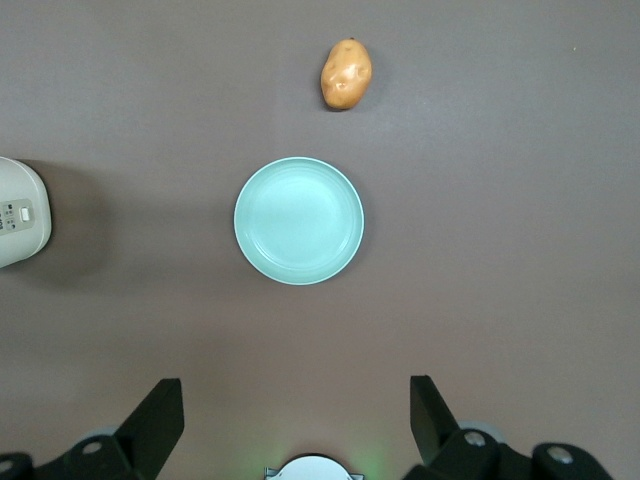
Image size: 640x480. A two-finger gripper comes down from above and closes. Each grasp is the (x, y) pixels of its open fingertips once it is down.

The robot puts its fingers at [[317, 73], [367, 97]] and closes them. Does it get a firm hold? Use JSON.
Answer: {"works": true}

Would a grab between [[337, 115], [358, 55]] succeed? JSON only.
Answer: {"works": false, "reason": "finger_hits_object"}

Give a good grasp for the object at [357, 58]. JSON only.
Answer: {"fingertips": [[318, 64], [374, 88]]}

